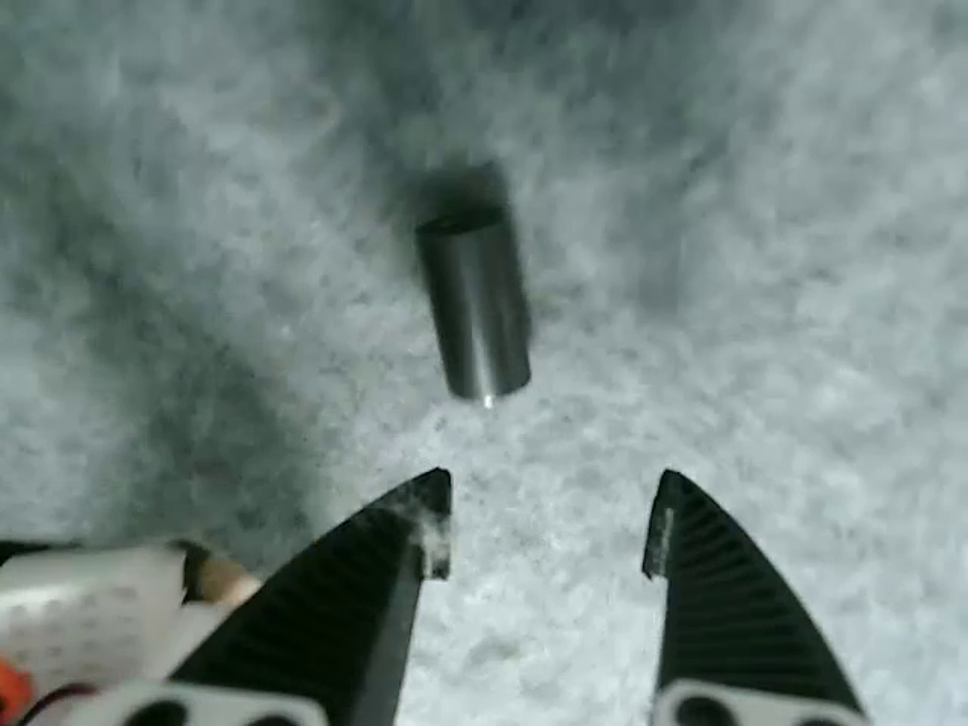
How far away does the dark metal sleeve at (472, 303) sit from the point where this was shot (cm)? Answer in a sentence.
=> It's roughly 13.4 centimeters from the lens.
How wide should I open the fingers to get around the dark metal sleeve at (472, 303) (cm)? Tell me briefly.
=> 1.9 centimeters, roughly.
